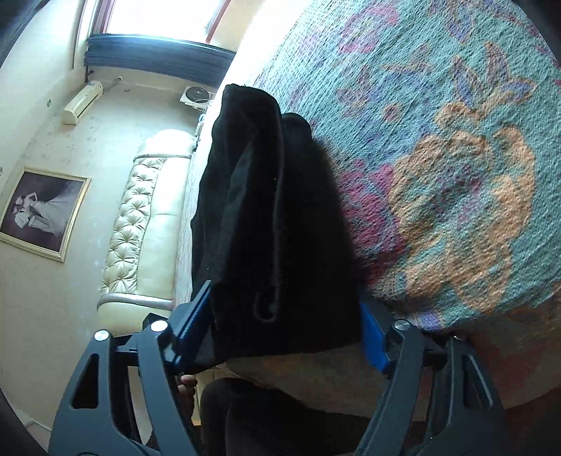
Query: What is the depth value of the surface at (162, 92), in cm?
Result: 247.8cm
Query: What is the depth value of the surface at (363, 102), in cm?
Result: 12.4cm
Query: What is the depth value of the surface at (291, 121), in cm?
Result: 16.2cm
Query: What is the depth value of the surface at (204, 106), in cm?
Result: 243.0cm
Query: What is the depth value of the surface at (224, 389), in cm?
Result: 32.1cm
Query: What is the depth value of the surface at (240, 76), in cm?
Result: 62.1cm
